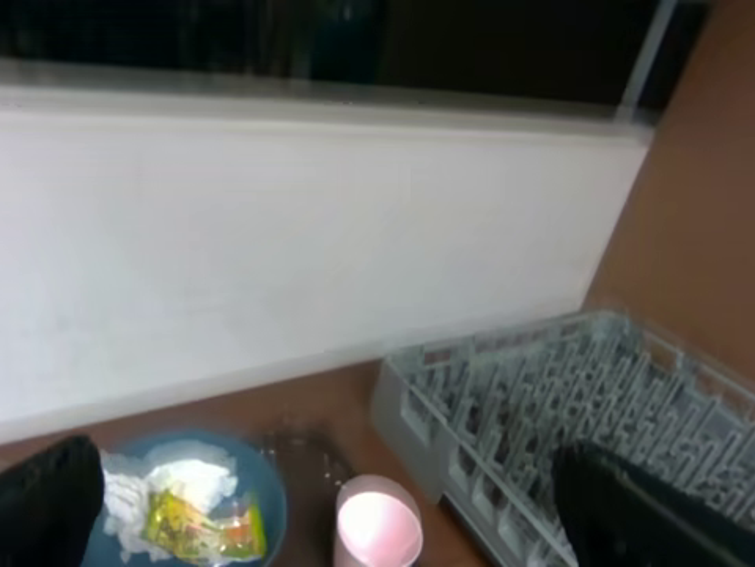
sideways and vertical correction to aim the gripper at the pink cup (mm)? Positive means left and up.
-47, -350
How much does the wrist need to advance for the fingertips to be even with the pink cup (mm)?
252
